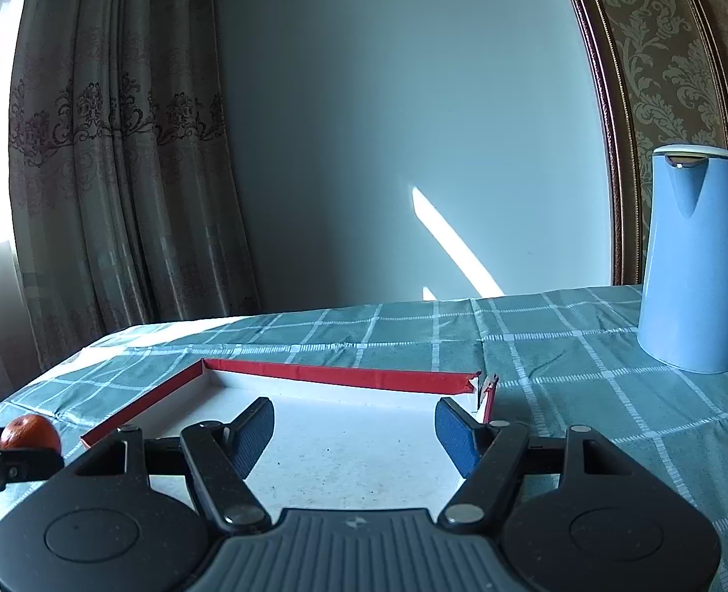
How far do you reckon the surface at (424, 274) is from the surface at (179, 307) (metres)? Best guess: 0.75 m.
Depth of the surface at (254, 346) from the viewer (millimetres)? It's roughly 504 mm from the lens.
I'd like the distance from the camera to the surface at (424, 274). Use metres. Estimated at 1.12 m.
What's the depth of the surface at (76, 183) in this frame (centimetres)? Around 77 cm.
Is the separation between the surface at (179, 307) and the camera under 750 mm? no
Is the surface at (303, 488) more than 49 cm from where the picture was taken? no
